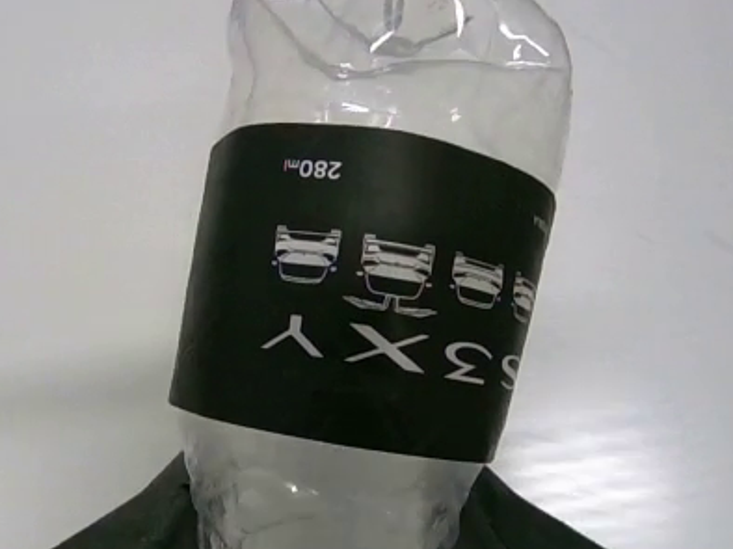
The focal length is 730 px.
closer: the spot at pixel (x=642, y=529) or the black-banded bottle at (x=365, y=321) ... black-banded bottle at (x=365, y=321)
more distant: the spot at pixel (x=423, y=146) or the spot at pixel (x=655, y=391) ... spot at pixel (x=655, y=391)
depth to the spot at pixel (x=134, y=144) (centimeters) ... 23.6
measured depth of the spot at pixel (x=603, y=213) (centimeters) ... 21.8
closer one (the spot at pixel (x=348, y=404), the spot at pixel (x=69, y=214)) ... spot at pixel (x=348, y=404)
